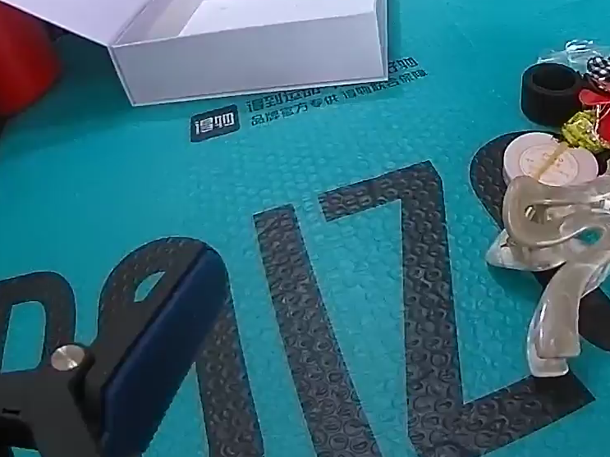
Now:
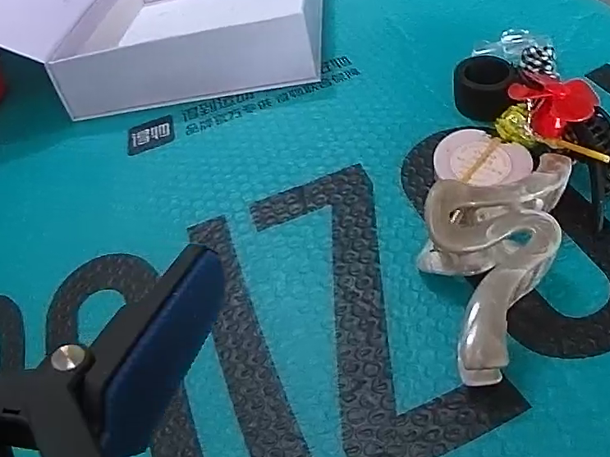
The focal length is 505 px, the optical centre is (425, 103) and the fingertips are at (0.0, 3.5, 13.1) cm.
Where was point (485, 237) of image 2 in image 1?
[558, 233]
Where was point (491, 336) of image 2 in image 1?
[564, 328]
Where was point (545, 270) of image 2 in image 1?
out of view
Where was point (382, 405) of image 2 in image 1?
[449, 394]
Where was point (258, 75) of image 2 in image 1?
[324, 71]
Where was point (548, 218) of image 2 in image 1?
out of view
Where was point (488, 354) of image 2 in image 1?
[560, 344]
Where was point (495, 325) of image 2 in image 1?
[568, 317]
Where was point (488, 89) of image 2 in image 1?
[557, 95]
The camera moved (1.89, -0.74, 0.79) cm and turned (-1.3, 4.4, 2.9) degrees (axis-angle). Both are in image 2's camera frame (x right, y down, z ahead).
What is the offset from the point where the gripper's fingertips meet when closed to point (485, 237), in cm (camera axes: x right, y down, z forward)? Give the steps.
Match in image 1: (558, 233)
Lens distortion: too large to triangulate
Estimated depth ≈ 20.7 cm
Right of the camera ≈ 2.5 cm
Down from the camera ≈ 5.7 cm
Offset = (right, down, depth) − fingertips = (2.5, 5.7, 20.7) − (0.0, 3.5, 13.1) = (2.5, 2.2, 7.6) cm
Between the fingers? no
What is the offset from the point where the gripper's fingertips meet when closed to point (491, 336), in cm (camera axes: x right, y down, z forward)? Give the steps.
Match in image 1: (564, 328)
Lens distortion: too large to triangulate
Estimated depth ≈ 16.9 cm
Right of the camera ≈ 2.4 cm
Down from the camera ≈ 8.5 cm
Offset = (right, down, depth) − fingertips = (2.4, 8.5, 16.9) − (0.0, 3.5, 13.1) = (2.4, 5.0, 3.8) cm
Between the fingers? no
